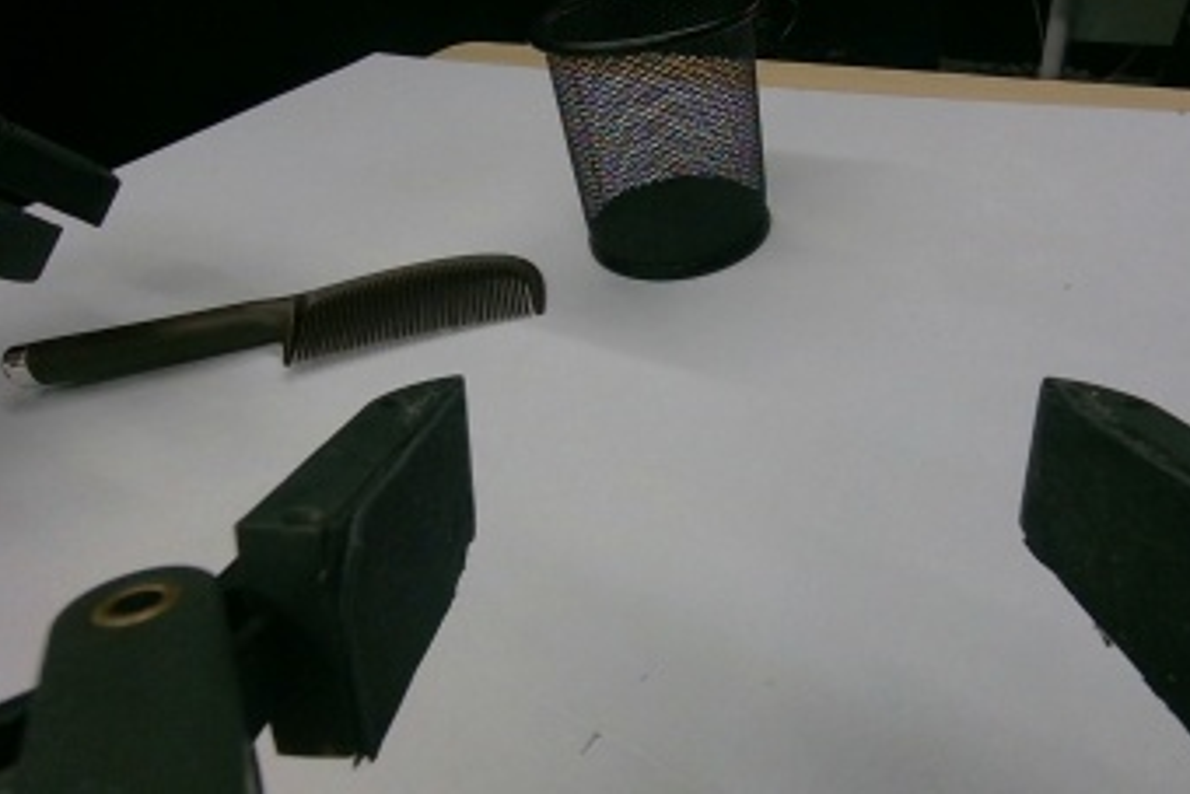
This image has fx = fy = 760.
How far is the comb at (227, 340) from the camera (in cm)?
31.5
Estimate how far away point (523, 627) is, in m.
0.202
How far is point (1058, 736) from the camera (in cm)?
16.4
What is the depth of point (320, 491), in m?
0.068
